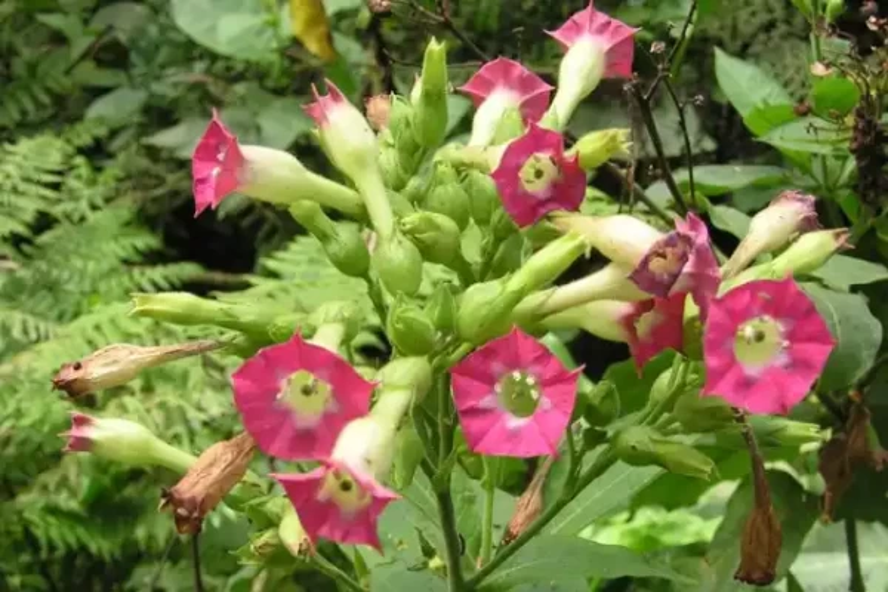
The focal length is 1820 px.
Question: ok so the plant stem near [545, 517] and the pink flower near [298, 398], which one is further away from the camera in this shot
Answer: plant stem

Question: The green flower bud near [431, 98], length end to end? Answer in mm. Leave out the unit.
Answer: 28

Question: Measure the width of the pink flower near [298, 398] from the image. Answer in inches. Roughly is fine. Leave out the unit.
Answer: 1

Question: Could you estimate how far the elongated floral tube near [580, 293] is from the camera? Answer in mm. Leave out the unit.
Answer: 440

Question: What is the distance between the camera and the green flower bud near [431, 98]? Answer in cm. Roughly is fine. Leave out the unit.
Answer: 48

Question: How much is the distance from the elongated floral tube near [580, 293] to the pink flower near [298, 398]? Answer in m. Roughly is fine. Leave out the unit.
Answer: 0.08

